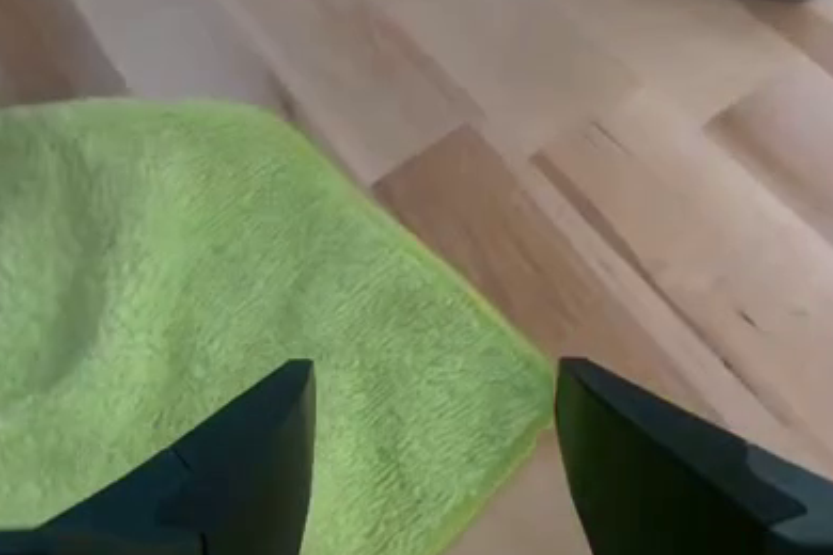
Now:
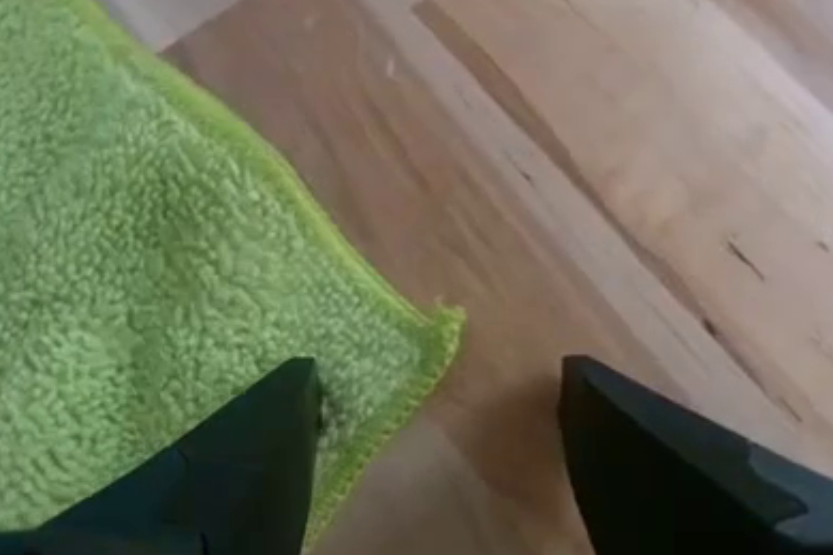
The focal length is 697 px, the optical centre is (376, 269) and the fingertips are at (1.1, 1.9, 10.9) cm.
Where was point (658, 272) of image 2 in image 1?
[692, 328]
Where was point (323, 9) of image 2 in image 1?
[472, 159]
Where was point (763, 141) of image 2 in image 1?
[762, 246]
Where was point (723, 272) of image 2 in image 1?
[734, 328]
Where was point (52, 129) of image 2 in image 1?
[305, 234]
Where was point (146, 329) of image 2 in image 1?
[375, 369]
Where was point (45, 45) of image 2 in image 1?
[303, 190]
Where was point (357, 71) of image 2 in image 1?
[494, 199]
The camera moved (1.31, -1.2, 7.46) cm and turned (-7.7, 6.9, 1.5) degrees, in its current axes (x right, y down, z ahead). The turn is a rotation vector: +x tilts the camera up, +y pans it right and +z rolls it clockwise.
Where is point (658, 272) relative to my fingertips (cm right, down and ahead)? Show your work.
Match in image 1: (692, 328)
Lens distortion: small
With the camera's turn undone = (692, 328) rotated by (7.7, -6.9, -1.5) degrees = (595, 227)
Shift in x = 595 - 658 = -63 px
Pixels from centre = 595 - 376 = 219 px
Depth = (focal length · move right - pixels from centre · move ahead) / shift = (697 · 1.31 - 219 · 7.46) / (-63) = (913.07 - 1633.74) / (-63) = -720.67 / (-63) = 11.4 cm
Right of the camera = (x - centre x) · depth / focal length = (658 - 376) · 11.4 / 697 = 4.6 cm
Down from the camera = (y - centre y) · depth / focal length = (272 - 269) · 11.4 / 697 = 0.0 cm
From the fingertips = (right, down, depth) - fingertips = (4.6, 0.0, 11.4) - (1.1, 1.9, 10.9) = (3.5, -1.9, 0.5) cm
Between the fingers? maybe
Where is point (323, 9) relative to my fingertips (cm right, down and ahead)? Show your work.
Match in image 1: (472, 159)
Lens distortion: small
With the camera's turn undone = (472, 159) rotated by (7.7, -6.9, -1.5) degrees = (385, 60)
Shift in x = 385 - 323 = 62 px
Pixels from centre = 385 - 376 = 9 px
Depth = (focal length · move right - pixels from centre · move ahead) / shift = (697 · 1.31 - 9 · 7.46) / 62 = (913.07 - 67.14) / 62 = 845.93 / 62 = 13.6 cm
Right of the camera = (x - centre x) · depth / focal length = (323 - 376) · 13.6 / 697 = -1.0 cm
Down from the camera = (y - centre y) · depth / focal length = (9 - 269) · 13.6 / 697 = -5.1 cm
From the fingertips = (right, down, depth) - fingertips = (-1.0, -5.1, 13.6) - (1.1, 1.9, 10.9) = (-2.1, -7.0, 2.7) cm
Between the fingers? no
